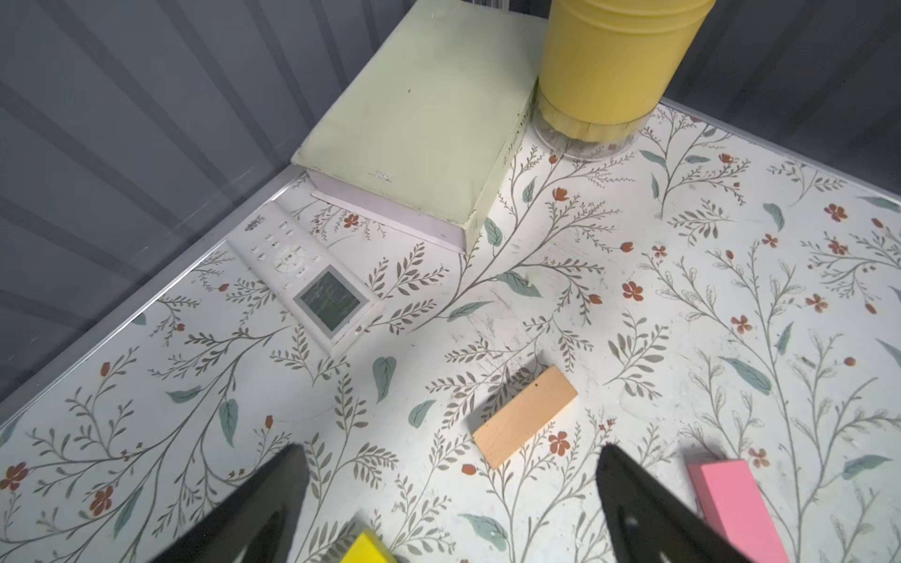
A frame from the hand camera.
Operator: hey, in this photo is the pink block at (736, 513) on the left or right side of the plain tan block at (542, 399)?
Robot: Right
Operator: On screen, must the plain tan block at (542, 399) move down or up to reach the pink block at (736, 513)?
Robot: Down
